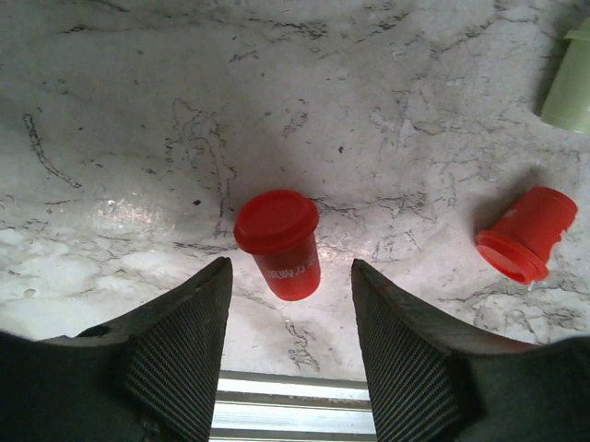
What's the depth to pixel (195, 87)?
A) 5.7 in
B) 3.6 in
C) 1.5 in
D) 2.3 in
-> A)
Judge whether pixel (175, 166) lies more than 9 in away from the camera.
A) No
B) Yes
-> A)
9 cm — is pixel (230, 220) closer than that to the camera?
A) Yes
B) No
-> B)
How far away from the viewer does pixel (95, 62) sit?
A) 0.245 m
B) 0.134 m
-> B)
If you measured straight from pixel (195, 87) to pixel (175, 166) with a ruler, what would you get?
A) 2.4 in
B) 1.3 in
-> B)
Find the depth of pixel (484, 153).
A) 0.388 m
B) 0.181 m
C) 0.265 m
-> B)
